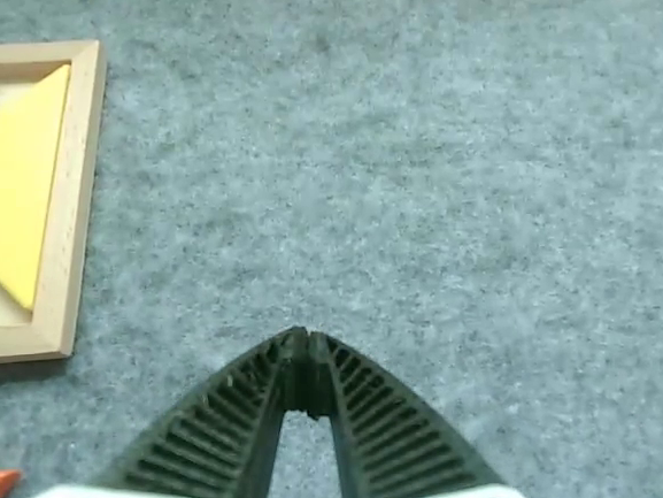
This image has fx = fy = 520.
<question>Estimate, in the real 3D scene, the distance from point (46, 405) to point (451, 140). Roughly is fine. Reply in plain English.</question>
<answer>16 cm or so.</answer>
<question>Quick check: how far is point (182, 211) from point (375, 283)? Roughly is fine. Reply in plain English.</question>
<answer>It's about 7 cm.</answer>
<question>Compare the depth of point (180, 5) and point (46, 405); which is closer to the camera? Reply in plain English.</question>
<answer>I'd say point (46, 405).</answer>
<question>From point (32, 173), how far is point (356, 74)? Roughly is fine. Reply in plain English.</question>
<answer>About 12 cm apart.</answer>
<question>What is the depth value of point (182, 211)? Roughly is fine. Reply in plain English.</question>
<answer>The camera is 18 cm from point (182, 211).</answer>
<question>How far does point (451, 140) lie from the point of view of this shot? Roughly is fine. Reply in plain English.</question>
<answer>Roughly 19 cm from the viewpoint.</answer>
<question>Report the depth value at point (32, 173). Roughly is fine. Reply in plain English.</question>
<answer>I'd say 18 cm.</answer>
